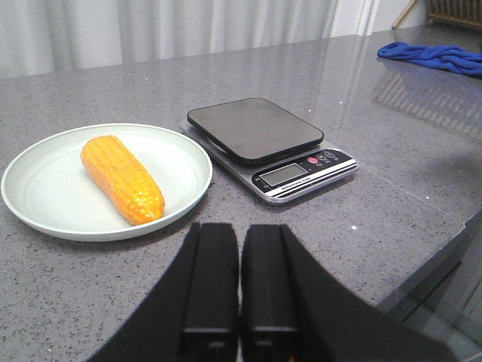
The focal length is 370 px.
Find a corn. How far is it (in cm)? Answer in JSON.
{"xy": [117, 173], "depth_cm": 35.2}
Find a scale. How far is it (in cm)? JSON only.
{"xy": [276, 154], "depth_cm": 42.3}
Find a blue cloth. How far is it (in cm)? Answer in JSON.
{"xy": [450, 58], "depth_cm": 92.9}
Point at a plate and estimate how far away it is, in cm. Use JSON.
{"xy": [49, 190], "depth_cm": 37.4}
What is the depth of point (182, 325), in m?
0.070
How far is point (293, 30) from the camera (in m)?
1.003
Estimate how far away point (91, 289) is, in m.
0.284
